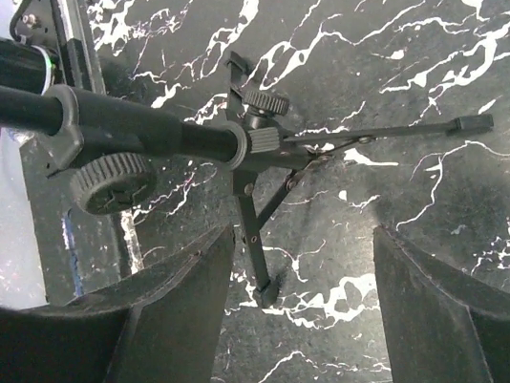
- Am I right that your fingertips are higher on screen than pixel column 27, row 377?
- Yes.
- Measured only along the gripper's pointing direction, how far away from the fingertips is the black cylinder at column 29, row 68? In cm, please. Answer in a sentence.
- The approach depth from the fingertips to the black cylinder at column 29, row 68 is about 23.2 cm.
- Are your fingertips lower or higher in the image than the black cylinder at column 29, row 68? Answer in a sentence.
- The fingertips are lower in the image.
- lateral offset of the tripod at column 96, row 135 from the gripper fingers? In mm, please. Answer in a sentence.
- Measured sideways from the fingers, the position of the tripod at column 96, row 135 is 58 mm left.
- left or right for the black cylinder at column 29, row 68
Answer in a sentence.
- Relative to the end effector, the black cylinder at column 29, row 68 falls on the left.
